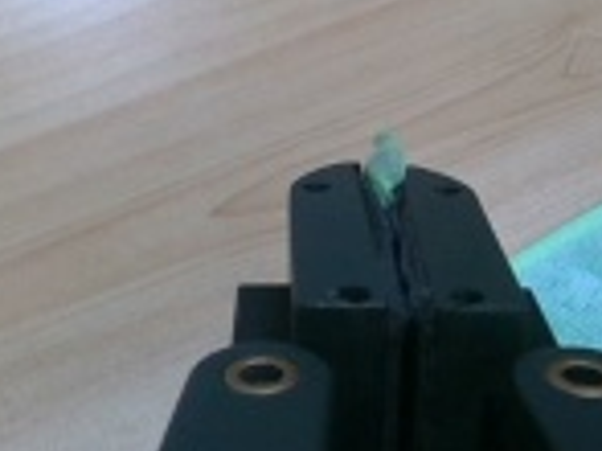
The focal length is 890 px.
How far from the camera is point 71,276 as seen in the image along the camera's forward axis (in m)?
0.232

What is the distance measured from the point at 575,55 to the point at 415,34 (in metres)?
0.053

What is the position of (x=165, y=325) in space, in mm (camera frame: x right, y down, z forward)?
(-34, 26, 226)

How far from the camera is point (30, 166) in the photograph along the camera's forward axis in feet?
0.819

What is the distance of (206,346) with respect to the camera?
22.4cm

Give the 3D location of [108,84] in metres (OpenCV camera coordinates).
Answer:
(-0.057, -0.042, 0.268)

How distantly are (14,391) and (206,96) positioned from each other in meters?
0.104

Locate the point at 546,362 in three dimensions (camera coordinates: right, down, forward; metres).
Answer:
(0.022, 0.012, 0.080)

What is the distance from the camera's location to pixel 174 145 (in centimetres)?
25.8

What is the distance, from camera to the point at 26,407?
21.1 centimetres

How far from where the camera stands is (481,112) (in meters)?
0.275

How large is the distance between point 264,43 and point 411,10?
5.2cm

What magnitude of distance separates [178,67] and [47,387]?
0.109 meters

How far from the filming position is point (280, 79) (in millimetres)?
275

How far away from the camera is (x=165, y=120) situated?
10.32 inches

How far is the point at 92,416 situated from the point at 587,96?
18.0cm

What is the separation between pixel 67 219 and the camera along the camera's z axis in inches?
9.49

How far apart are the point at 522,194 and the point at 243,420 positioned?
20.1cm
